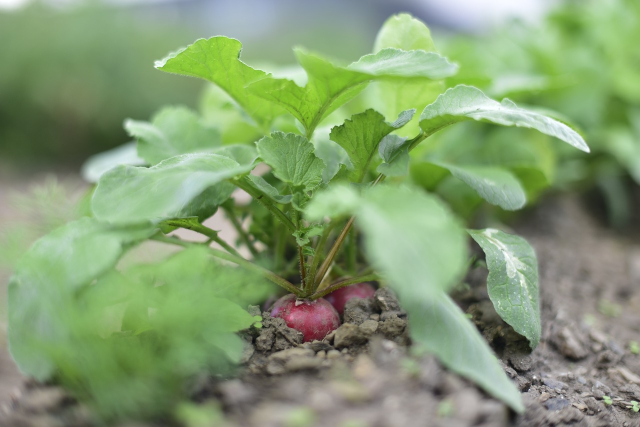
- closest between point (394,167) and the large green leaf at (422,273): The large green leaf at (422,273).
- closest between point (183,301) and the red radish at (307,315): Point (183,301).
- farthest of point (59,246) and point (506,337): Point (506,337).
